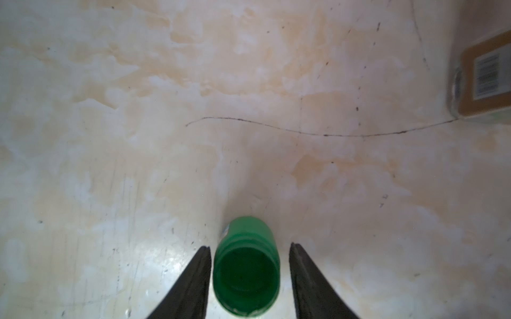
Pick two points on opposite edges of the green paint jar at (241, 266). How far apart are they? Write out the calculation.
Physical span: about 3.0 cm
Edges: (213, 266), (279, 266)
Apparent span = 279 - 213 = 66 px
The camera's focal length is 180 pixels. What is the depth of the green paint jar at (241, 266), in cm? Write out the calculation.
Distance = focal length * physical span / apparent span = 180 * 3.0 / 66 = 8.2 cm
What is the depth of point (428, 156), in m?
0.110
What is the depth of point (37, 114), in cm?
11.1
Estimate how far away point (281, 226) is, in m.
0.110
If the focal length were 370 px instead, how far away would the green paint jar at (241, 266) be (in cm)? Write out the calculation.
Distance = focal length * physical span / apparent span = 370 * 3.0 / 66 = 16.8 cm
